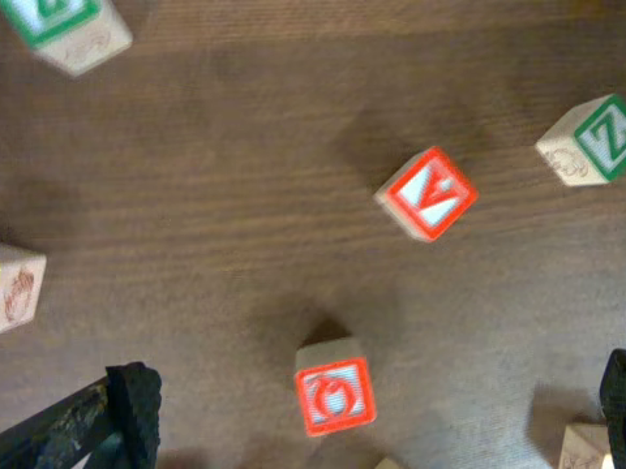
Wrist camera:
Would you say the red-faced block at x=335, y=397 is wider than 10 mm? Yes.
